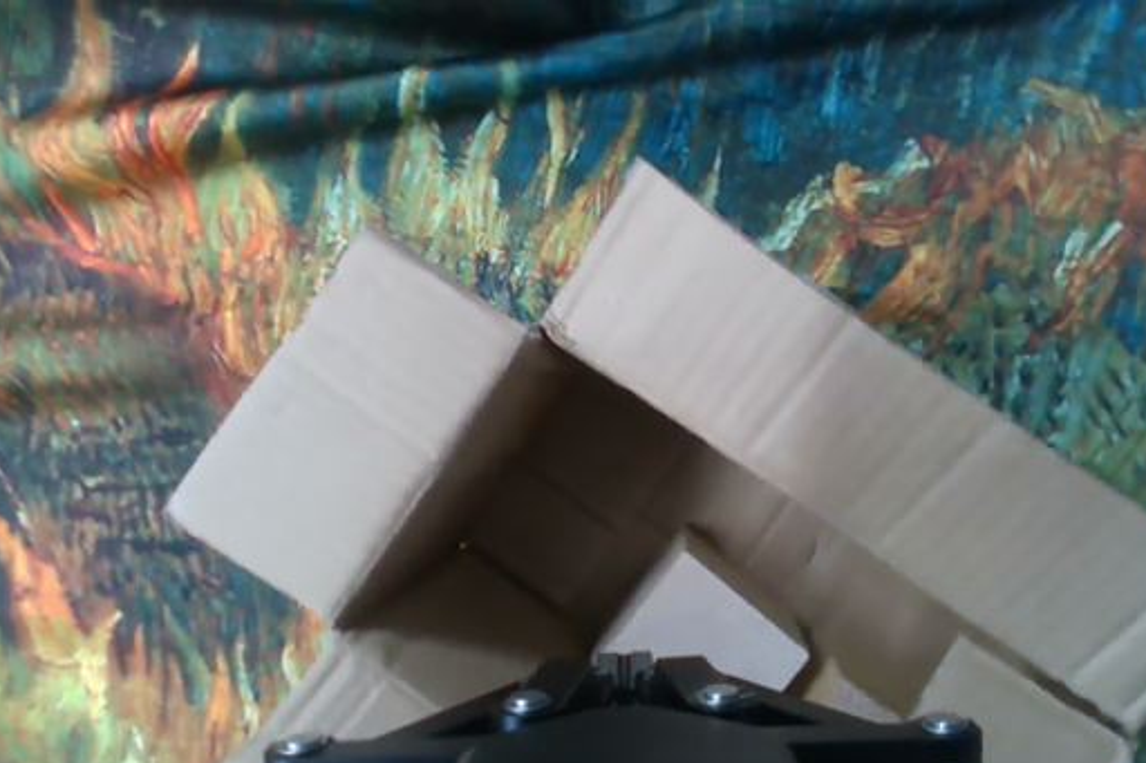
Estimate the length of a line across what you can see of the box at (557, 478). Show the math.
Actual size ≈ 24.2 cm
Edge pixels: (174, 495), (1058, 458)
Apparent size = √((1058 - 174)² + (495 - 458)²) = 885 px
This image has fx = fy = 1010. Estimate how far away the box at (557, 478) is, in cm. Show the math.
Distance = focal length × actual size / apparent size = 1010 × 24.2 / 885 = 27.6 cm
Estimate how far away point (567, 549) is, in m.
0.423
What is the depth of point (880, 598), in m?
0.417
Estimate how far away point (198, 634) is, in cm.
43.8
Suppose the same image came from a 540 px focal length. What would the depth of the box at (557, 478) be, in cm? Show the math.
Distance = focal length × actual size / apparent size = 540 × 24.2 / 885 = 14.8 cm
